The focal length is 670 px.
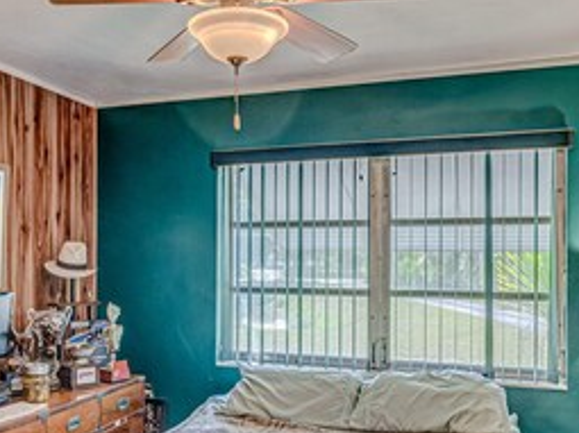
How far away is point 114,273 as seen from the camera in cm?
458

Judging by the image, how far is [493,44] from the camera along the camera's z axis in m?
3.54

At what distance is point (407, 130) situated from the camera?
4.09 metres

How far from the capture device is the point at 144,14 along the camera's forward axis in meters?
2.88

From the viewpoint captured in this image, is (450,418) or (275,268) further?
(275,268)

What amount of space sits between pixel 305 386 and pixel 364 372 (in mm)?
546

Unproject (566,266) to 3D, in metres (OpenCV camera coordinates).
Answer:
(1.48, 0.27, 3.80)

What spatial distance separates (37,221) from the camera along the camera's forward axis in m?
3.99

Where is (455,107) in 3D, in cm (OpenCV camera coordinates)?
(94, -63, 401)

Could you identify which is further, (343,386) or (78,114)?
(78,114)

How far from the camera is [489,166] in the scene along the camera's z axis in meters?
3.95

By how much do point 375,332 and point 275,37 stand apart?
92.1 inches

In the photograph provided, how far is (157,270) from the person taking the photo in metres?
4.48

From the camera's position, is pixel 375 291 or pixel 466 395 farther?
pixel 375 291

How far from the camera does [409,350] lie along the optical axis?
4016 millimetres

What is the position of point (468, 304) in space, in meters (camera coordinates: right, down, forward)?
(1.00, 0.51, 3.94)

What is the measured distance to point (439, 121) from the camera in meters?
4.04

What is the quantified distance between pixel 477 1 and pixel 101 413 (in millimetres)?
2749

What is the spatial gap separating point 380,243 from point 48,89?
228cm

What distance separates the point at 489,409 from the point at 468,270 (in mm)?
901

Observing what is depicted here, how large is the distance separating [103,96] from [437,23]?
2.27m
